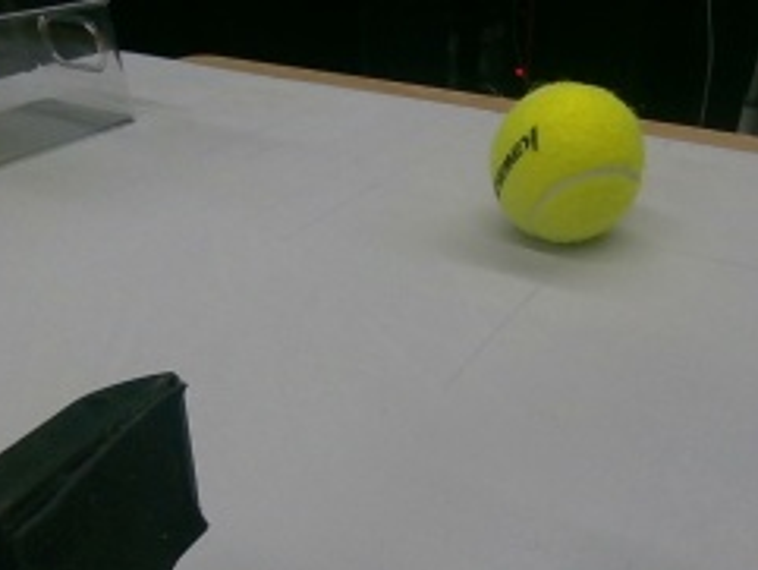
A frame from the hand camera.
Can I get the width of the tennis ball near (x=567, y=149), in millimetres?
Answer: 61 mm.
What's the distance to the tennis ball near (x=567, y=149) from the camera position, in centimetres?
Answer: 26.1 cm.
